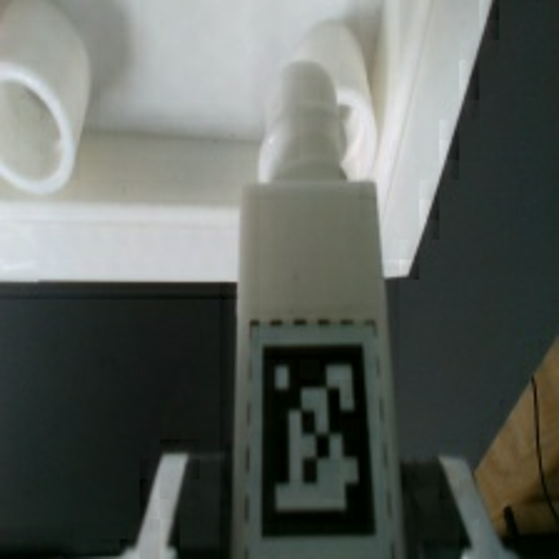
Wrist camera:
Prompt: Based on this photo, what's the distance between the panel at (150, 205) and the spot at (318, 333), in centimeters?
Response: approximately 10.9 centimeters

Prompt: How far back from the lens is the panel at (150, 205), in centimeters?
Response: approximately 16.1 centimeters

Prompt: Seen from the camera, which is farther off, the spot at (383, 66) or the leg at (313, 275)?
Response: the spot at (383, 66)

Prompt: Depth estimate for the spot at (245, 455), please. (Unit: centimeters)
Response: approximately 6.9 centimeters

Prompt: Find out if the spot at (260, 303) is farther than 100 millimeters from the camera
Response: no

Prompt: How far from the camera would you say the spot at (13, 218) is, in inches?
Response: approximately 6.2 inches

